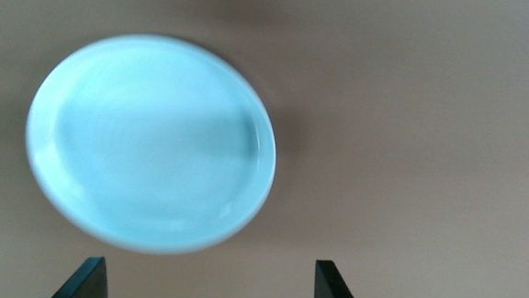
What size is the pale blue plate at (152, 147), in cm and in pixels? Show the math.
Physical size ≈ 18.5 cm
Opposite edges: (27, 143), (274, 143)
Apparent size = 274 − 27 = 247 px
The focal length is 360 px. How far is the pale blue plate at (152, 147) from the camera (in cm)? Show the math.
Depth = focal length × physical size / apparent size = 360 × 18.5 / 247 = 27.0 cm
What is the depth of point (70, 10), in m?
0.23
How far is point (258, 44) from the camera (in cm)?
24.1
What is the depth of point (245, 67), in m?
0.25
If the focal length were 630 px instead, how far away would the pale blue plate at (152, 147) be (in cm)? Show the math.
Depth = focal length × physical size / apparent size = 630 × 18.5 / 247 = 47.2 cm
